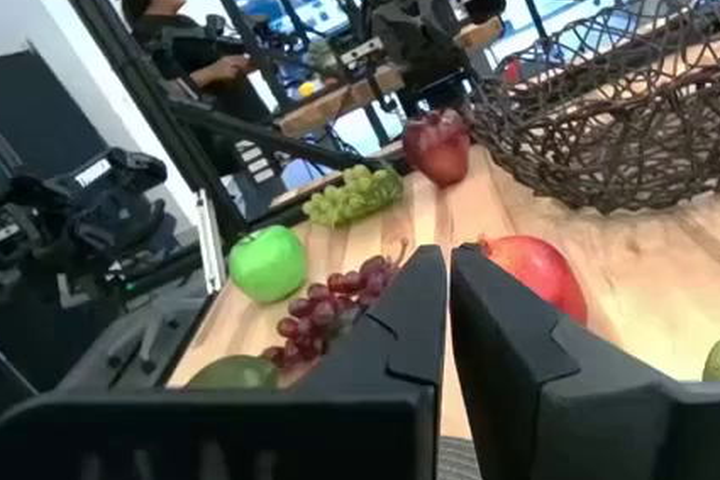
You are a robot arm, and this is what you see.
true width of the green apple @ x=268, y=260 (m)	0.081
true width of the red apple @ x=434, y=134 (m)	0.076
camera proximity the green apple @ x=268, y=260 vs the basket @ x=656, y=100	basket
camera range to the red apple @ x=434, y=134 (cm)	64.4
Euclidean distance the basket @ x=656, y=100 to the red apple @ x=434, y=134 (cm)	31.1
